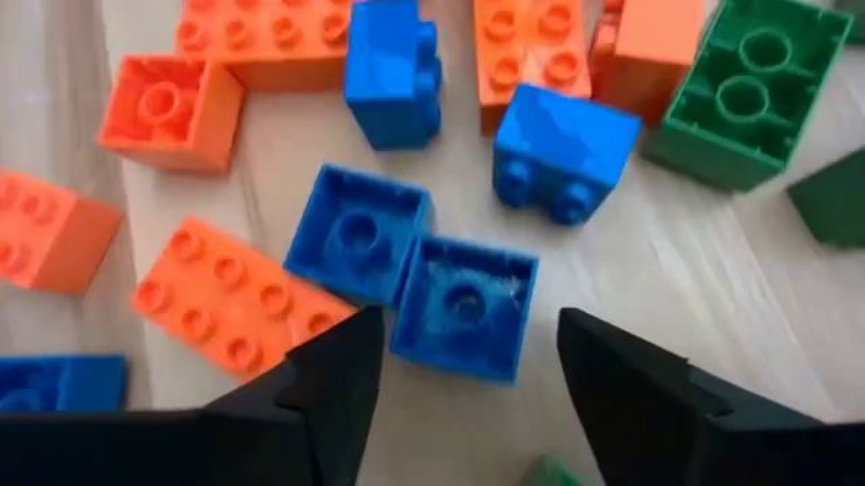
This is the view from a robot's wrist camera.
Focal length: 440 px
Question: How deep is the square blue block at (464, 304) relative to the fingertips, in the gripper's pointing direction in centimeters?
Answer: Around 0.8 cm

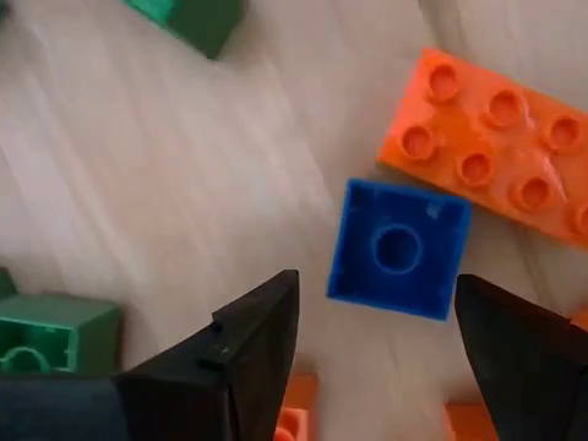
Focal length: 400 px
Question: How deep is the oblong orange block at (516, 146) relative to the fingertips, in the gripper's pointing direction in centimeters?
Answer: Around 0.7 cm

